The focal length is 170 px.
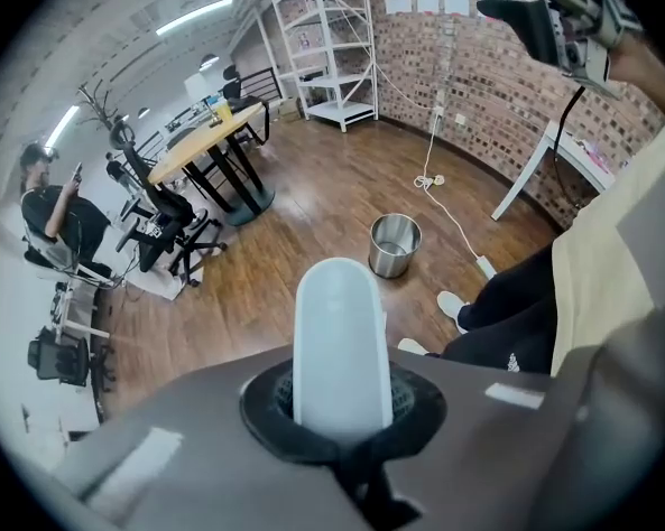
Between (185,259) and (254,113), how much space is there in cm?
117.3

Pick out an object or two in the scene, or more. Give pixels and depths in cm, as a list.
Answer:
- small trash can [395,245]: 99.6 cm

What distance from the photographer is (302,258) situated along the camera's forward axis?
1.102m

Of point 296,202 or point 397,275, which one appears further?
point 296,202

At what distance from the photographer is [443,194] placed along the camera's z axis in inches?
44.60

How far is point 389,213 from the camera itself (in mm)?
1138

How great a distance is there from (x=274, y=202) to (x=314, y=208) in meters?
0.408

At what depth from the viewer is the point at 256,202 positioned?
4.653ft

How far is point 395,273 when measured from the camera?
89.2 cm

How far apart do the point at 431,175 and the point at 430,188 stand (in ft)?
0.632

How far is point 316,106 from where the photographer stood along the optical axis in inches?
76.94

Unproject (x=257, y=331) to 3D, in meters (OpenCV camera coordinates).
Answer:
(-0.451, 0.398, 0.946)

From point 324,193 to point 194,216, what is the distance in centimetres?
143.6

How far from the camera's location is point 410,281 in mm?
919

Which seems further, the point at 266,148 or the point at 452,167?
the point at 266,148

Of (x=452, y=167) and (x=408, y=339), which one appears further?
(x=452, y=167)

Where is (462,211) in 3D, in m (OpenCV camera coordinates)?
(0.975, -0.399, 1.047)

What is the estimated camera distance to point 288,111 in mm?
2100
